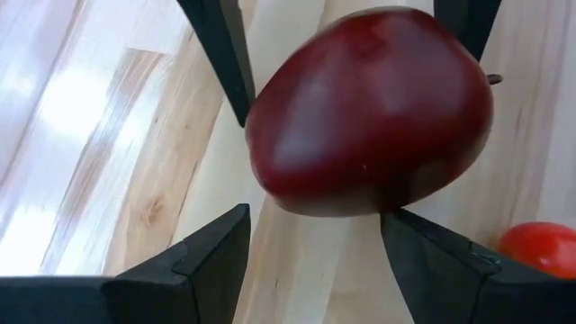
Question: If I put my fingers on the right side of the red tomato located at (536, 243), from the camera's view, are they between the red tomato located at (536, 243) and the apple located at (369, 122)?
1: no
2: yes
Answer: 1

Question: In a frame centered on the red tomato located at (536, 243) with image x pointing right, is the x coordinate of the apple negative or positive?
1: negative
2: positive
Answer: 1

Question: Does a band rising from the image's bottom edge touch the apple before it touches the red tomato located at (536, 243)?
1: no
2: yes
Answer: 1

